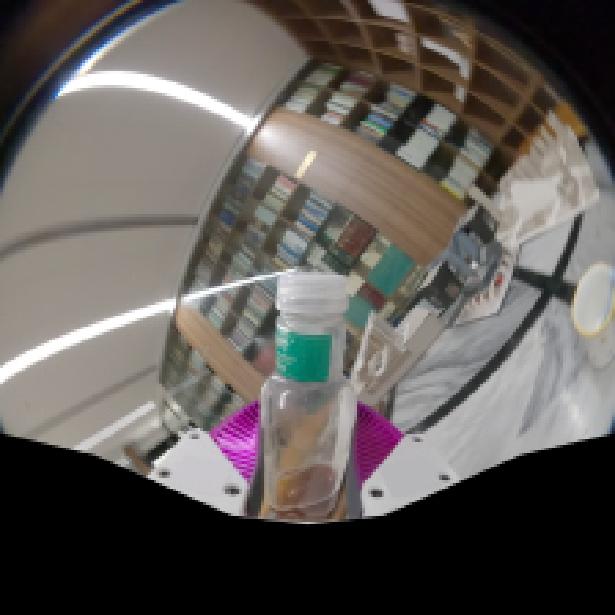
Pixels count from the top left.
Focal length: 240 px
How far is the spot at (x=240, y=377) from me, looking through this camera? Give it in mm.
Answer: ~3301 mm.
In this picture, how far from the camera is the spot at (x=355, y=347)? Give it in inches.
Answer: ~98.4 in.
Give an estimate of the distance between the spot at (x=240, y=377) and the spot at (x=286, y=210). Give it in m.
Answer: ~2.367 m.
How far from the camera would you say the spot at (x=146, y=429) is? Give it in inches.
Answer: ~222.2 in.
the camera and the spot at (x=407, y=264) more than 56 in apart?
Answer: Yes.
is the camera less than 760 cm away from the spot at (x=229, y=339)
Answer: Yes.
